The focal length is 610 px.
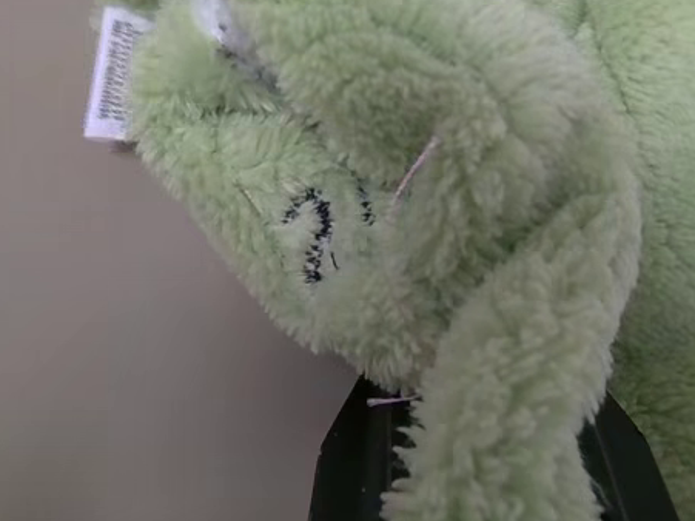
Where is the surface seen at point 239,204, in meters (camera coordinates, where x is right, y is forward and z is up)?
(-0.013, 0.077, 0.007)

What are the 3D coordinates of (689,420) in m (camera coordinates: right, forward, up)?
(0.049, 0.082, -0.023)

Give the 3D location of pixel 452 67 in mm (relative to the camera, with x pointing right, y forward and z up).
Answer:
(11, 64, 20)

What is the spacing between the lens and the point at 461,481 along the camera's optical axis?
57mm

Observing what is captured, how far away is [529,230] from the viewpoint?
0.063 m

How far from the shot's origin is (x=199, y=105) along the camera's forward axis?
3.08 inches

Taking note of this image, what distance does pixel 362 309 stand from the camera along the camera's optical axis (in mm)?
70

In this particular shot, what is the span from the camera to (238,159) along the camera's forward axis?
0.078 meters

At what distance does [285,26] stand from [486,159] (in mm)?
26

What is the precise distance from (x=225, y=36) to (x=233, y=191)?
18 mm

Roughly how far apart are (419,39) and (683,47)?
47 mm

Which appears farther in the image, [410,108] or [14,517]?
[14,517]

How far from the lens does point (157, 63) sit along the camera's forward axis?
0.254ft

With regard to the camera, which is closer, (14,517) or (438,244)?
(438,244)

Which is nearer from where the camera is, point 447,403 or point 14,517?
point 447,403

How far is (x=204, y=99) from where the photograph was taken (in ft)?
0.256

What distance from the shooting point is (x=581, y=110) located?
6.2 cm

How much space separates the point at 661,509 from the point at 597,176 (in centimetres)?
3.4

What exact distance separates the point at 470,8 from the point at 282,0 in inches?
0.80

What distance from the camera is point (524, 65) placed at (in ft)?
0.203

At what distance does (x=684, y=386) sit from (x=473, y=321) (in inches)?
1.73
